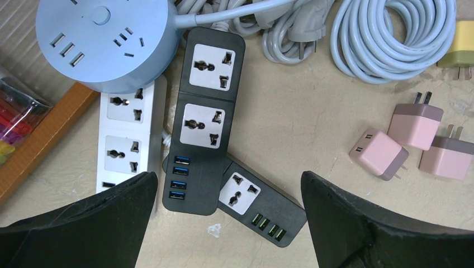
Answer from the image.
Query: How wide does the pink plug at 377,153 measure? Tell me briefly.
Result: About 51 millimeters.
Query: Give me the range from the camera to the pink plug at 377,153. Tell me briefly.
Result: I'd estimate 257 millimeters.
